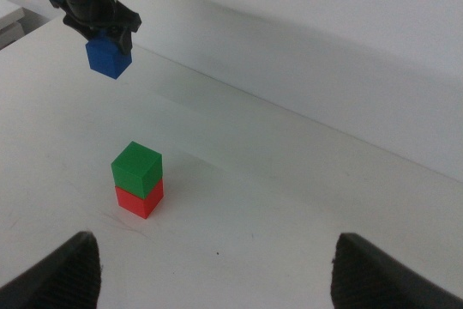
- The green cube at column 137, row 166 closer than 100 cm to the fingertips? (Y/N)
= Y
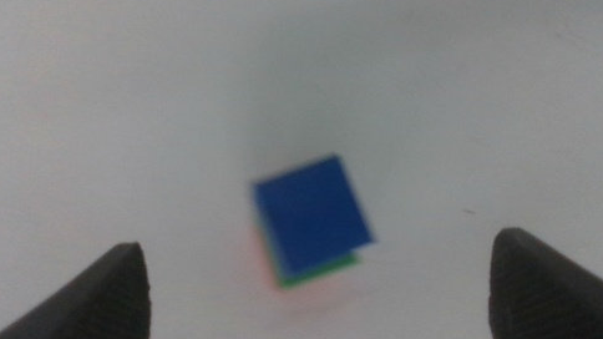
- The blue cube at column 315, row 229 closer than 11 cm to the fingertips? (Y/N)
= N
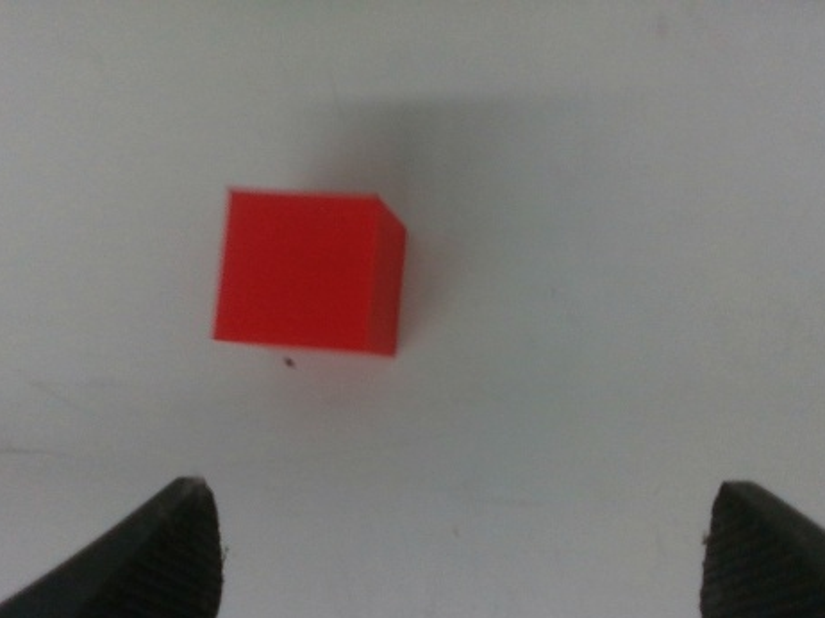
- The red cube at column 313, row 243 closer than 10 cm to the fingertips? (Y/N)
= N
